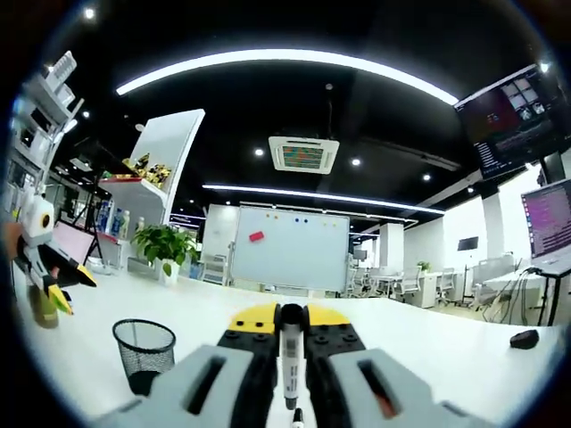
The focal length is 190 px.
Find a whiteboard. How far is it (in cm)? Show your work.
Pixel: (300, 253)
Opposite edges: (234, 243), (346, 255)
Apparent span = √((346 - 234)² + (255 - 243)²) = 113 px
Physical span ≈ 87.2 cm
Depth = focal length × physical span / apparent span = 190 × 87.2 / 113 = 146.6 cm
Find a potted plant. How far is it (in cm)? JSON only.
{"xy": [165, 244], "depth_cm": 74.8}
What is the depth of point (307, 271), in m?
1.367
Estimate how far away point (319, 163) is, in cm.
283.7
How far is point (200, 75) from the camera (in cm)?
183.8
